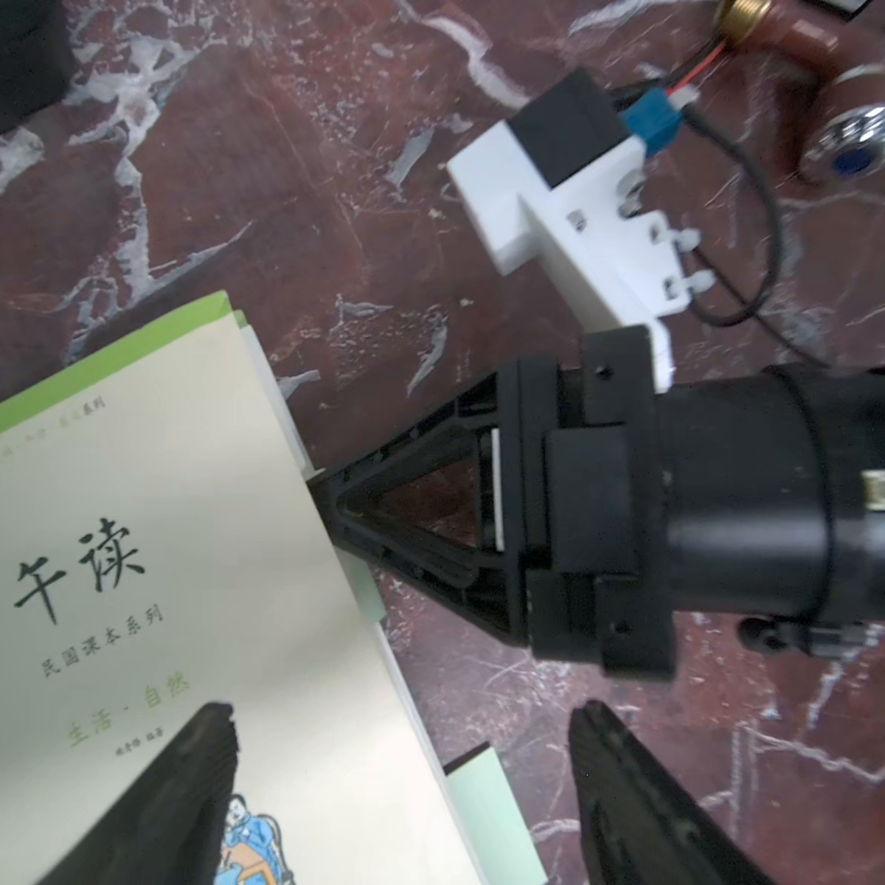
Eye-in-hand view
range to the pale green sticky note at (x=479, y=785) from gripper tips (centimeters)	12.2
remaining TCP advance to the book at (x=80, y=573) (centimeters)	6.3
side offset from the gripper to the book at (x=80, y=573) (centimeters)	10.4 to the left
